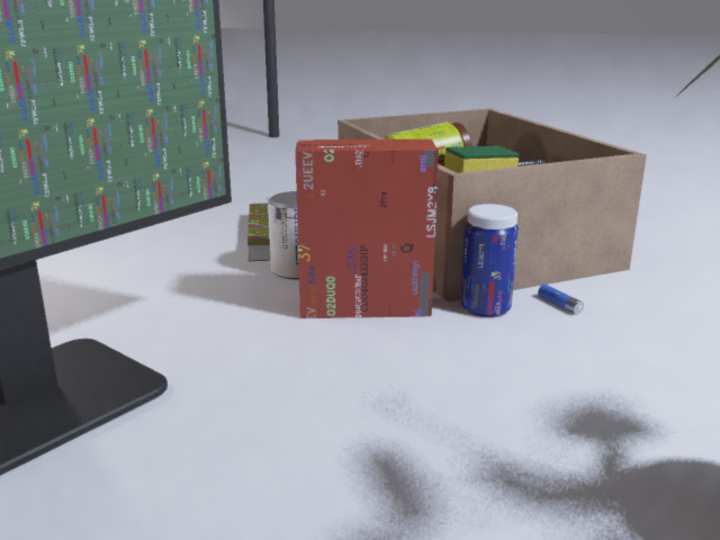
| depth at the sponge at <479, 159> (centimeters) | 109.6 |
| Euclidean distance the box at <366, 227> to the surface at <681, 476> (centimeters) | 43.1 |
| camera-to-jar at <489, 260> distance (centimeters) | 90.5 |
